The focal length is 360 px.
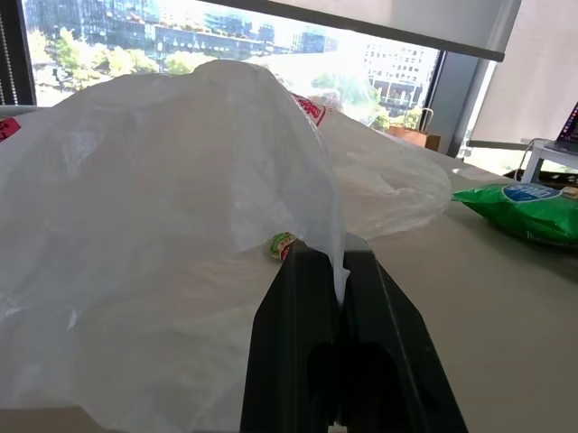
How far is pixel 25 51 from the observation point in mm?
646

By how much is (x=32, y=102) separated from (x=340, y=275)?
32.05 inches

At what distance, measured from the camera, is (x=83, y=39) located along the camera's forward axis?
87.6 cm

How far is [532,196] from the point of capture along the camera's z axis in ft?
1.177

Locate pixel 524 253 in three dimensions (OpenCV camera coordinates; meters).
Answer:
(0.226, 0.035, 0.340)

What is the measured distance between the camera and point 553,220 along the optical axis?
331 mm

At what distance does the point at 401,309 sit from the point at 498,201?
1.176ft

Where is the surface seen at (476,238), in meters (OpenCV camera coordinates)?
(0.188, 0.021, 0.357)

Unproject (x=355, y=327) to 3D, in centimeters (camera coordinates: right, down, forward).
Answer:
(1.1, 1.9, 6.1)

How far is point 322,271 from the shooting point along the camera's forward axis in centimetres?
7.1

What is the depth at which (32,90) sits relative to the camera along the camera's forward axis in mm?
669

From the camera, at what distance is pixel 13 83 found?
2.088 ft

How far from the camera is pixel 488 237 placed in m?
0.362

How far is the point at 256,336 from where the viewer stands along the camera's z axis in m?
0.064
